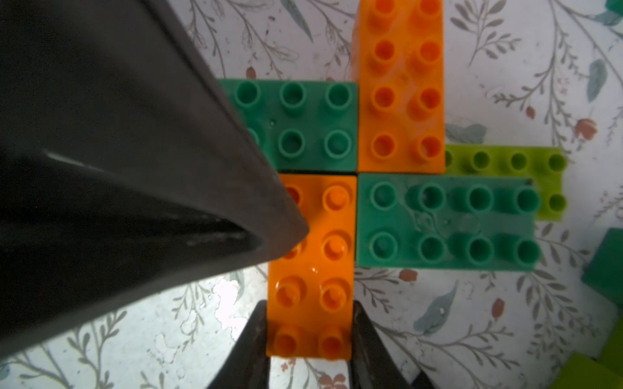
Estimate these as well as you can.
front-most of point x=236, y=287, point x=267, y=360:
Point x=267, y=360
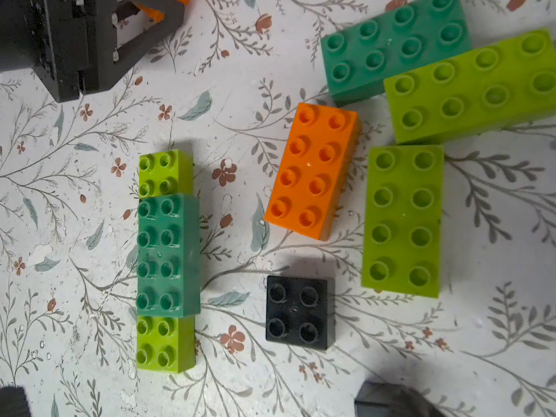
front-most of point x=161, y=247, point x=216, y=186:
Point x=161, y=247
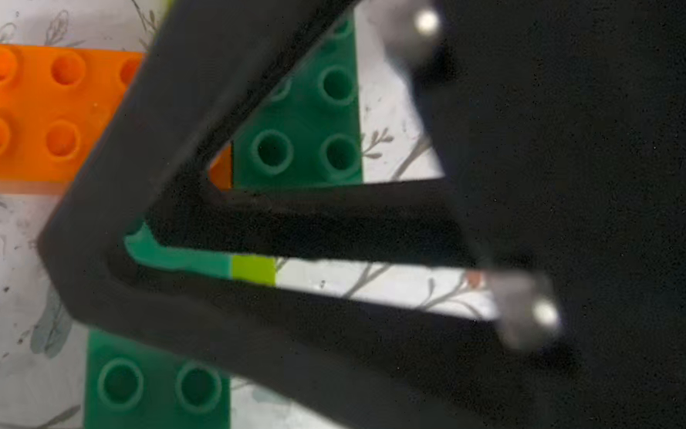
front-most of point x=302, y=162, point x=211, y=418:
Point x=211, y=418
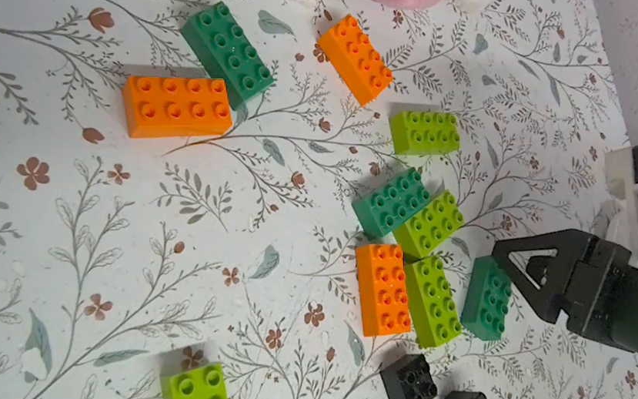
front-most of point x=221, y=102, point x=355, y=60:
Point x=221, y=102
